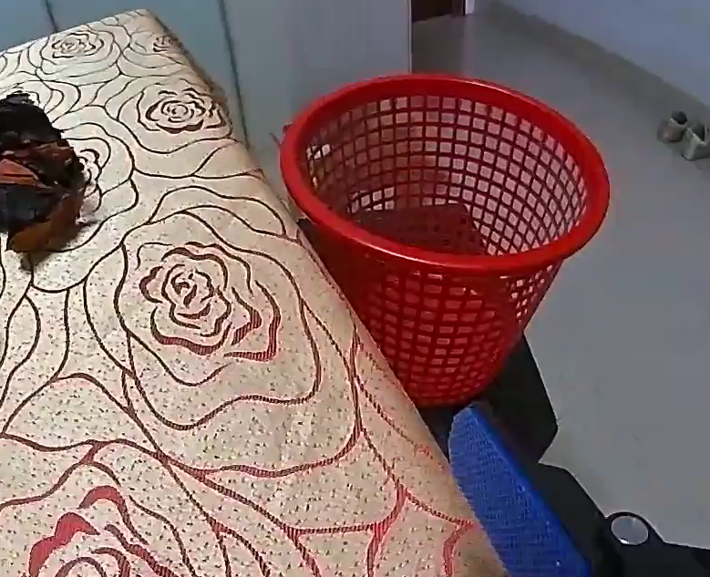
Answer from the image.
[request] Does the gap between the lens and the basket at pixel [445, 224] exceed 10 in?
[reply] Yes
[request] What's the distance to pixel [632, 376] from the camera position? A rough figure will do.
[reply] It's about 40 in away.
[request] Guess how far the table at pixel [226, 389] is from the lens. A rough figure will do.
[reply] Its depth is about 8 in.
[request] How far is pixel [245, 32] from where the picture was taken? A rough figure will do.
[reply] 44 in from the camera.
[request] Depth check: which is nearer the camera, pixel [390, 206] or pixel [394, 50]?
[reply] Pixel [390, 206] is in front.
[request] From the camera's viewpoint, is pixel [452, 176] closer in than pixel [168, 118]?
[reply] No
